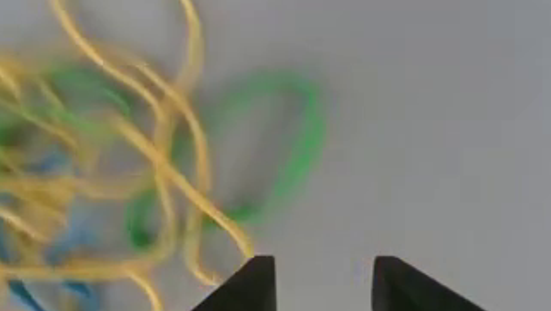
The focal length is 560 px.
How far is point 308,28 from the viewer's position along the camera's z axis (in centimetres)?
16.5

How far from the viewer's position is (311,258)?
184 millimetres

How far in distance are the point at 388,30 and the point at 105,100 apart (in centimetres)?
8.7

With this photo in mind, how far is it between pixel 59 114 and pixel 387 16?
0.102 metres

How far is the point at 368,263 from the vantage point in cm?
18.3

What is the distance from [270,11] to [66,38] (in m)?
0.062

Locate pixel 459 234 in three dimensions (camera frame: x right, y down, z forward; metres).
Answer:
(0.060, 0.026, 0.179)

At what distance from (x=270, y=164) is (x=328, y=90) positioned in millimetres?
29

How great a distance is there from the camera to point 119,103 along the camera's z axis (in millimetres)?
171

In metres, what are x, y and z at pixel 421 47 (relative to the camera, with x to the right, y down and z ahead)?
(0.043, -0.031, 0.165)

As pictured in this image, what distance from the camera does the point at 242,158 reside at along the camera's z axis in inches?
6.89

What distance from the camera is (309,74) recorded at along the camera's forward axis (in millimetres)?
168

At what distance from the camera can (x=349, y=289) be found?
0.186 metres

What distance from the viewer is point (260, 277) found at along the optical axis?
0.309 feet

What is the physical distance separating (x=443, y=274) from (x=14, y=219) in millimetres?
139

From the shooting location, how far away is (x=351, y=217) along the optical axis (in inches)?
7.06

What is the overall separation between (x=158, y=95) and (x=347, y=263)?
8.2 centimetres

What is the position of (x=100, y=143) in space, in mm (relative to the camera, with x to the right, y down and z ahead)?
(-54, -4, 173)
